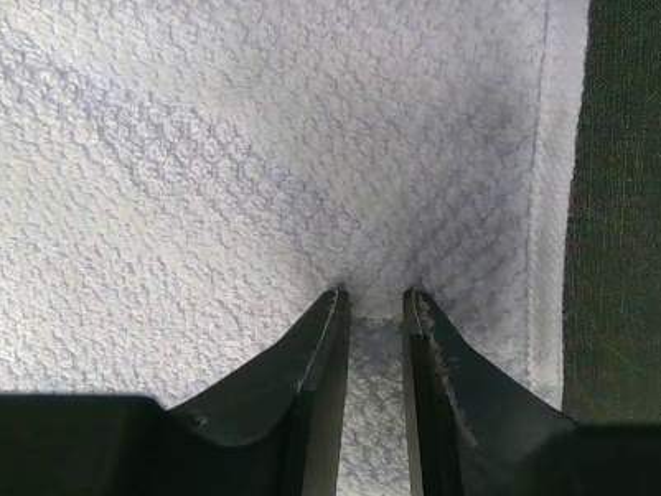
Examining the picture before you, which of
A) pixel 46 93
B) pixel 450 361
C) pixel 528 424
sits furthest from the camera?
pixel 46 93

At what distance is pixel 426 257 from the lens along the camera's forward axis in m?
0.145

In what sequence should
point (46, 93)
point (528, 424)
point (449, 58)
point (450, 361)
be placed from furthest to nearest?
point (46, 93)
point (449, 58)
point (450, 361)
point (528, 424)

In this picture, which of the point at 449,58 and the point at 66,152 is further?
the point at 66,152

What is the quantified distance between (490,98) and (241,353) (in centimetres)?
8.6

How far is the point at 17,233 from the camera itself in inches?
6.62

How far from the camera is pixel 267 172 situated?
14.7cm

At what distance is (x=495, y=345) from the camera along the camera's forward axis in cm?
15.0

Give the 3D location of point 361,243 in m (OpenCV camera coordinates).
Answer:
(0.007, -0.001, 0.148)

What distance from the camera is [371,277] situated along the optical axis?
150 millimetres

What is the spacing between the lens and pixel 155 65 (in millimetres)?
145

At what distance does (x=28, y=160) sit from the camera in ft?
0.521

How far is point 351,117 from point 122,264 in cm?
6.9

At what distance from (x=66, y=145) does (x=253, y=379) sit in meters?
0.090

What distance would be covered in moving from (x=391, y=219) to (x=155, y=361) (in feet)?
0.239

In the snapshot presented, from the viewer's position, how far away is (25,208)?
0.165 metres

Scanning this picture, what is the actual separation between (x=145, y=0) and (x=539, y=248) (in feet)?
0.332

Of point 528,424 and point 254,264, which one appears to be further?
point 254,264

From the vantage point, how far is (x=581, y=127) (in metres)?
0.132

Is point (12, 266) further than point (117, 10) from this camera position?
Yes

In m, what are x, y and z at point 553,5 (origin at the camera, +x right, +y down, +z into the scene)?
(0.044, -0.048, 0.123)

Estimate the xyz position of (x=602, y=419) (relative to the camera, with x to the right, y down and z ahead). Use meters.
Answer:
(0.066, 0.042, 0.153)

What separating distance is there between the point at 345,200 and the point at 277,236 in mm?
19
